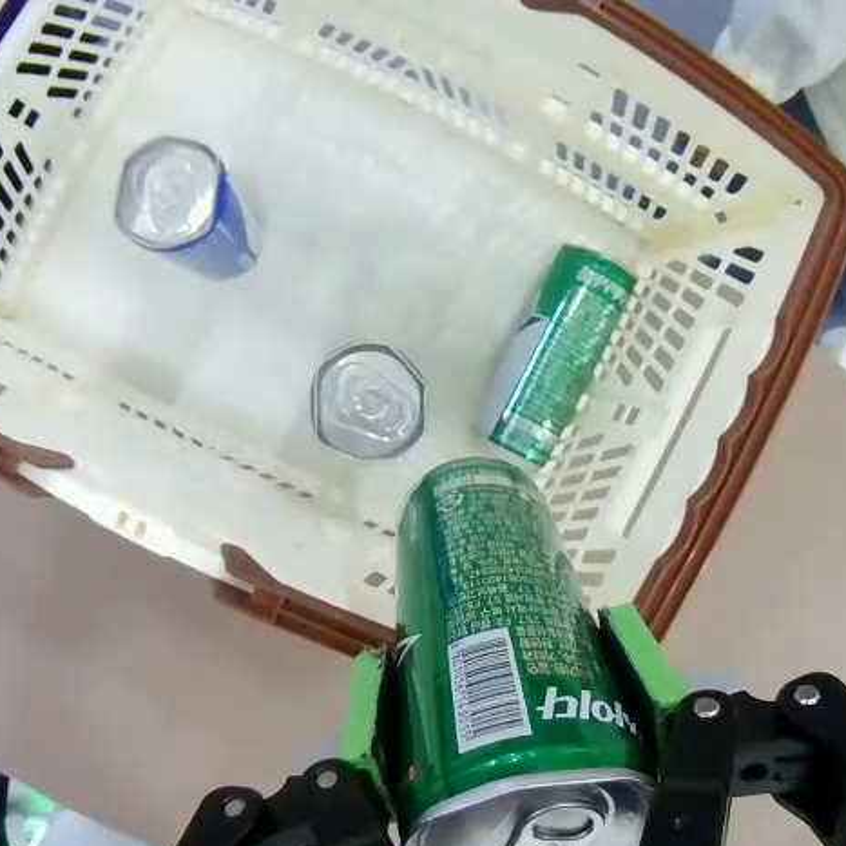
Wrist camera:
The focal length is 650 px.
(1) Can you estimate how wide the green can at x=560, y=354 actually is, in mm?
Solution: ~53 millimetres.
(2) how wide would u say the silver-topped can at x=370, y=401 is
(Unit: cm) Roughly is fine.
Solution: ~5 centimetres.
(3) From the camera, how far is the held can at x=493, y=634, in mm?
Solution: ~120 millimetres.
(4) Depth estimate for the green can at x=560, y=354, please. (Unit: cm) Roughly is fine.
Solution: ~38 centimetres.
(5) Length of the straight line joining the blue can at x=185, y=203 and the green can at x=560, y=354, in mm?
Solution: ~221 millimetres.
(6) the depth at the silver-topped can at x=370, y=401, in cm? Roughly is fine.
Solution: ~29 centimetres.
